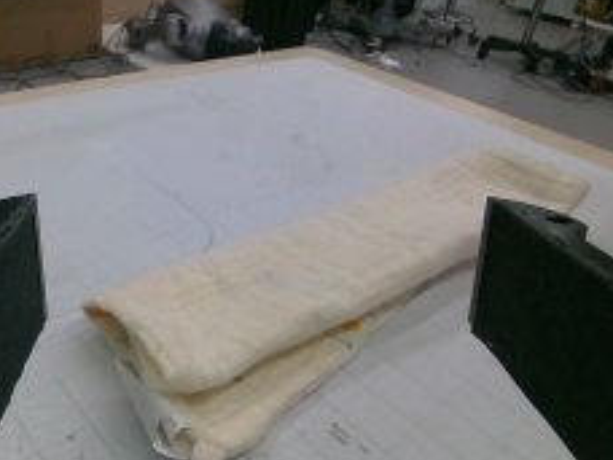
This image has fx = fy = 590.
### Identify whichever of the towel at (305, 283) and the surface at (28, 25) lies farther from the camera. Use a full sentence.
Measured from the camera, the farther of the towel at (305, 283) and the surface at (28, 25) is the surface at (28, 25).

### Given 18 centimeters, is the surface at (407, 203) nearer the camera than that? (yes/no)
no

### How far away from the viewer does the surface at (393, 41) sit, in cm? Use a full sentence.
Measured from the camera, the surface at (393, 41) is 375.0 centimeters away.

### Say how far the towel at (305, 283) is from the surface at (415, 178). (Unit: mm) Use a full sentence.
The segment joining the towel at (305, 283) and the surface at (415, 178) has a length of 143 millimeters.

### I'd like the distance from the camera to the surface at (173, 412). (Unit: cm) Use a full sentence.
From where the picture was taken, the surface at (173, 412) is about 19.3 centimeters away.

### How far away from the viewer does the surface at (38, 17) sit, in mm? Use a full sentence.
The estimated depth of the surface at (38, 17) from the camera is 2204 millimeters.

